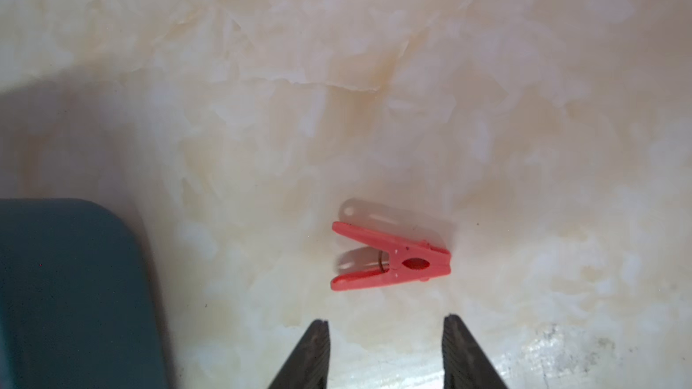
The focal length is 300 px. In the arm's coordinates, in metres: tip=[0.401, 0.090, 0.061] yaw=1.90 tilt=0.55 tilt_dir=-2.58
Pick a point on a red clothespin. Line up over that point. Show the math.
Red clothespin: pixel (395, 262)
Going straight down, the gripper lands at: (404, 286)
Error right in the picture: about -0.004 m
Error up in the picture: about 0.014 m
Picture right, in the arm's axes = (cos(yaw), sin(yaw)) = (cos(1.90), sin(1.90)) = (-0.323, 0.946)
Picture up, in the arm's axes = (-sin(yaw), cos(yaw)) = (-0.946, -0.323)
Move = error right * picture right + error up * picture up = -0.004 * (-0.323, 0.946) + 0.014 * (-0.946, -0.323) = (-0.012, -0.008) m
New position = tip + move = (0.401, 0.090) + (-0.012, -0.008) = (0.389, 0.082) m
Length of the move = sqrt((-0.012)^2 + (-0.008)^2) = 0.014 m
Lined up to begin with (within 0.02 m)? 0.014 < 0.02, so yes
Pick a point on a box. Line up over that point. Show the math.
Box: pixel (63, 279)
Going straight down, the gripper lands at: (404, 286)
Error right in the picture: about -0.129 m
Error up in the picture: about 0.011 m
Picture right, in the arm's axes = (cos(yaw), sin(yaw)) = (cos(1.90), sin(1.90)) = (-0.323, 0.946)
Picture up, in the arm's axes = (-sin(yaw), cos(yaw)) = (-0.946, -0.323)
Move = error right * picture right + error up * picture up = -0.129 * (-0.323, 0.946) + 0.011 * (-0.946, -0.323) = (0.031, -0.126) m
New position = tip + move = (0.401, 0.090) + (0.031, -0.126) = (0.432, -0.036) m
Length of the move = sqrt(0.031^2 + (-0.126)^2) = 0.130 m
Lined up to begin with (within 0.02 m)? 0.130 >= 0.02, so no
